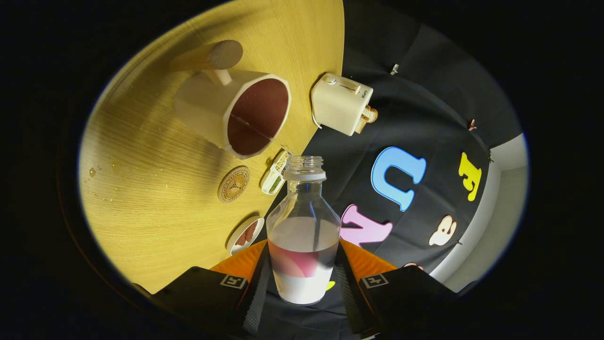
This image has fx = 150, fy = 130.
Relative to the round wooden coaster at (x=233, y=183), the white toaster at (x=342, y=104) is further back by 0.099 meters.
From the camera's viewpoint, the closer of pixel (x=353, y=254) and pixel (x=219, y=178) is pixel (x=353, y=254).
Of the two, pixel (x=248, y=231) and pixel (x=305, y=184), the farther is pixel (x=248, y=231).
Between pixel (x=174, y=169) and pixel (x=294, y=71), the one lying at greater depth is pixel (x=294, y=71).
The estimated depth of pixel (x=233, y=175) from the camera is 0.253 meters.
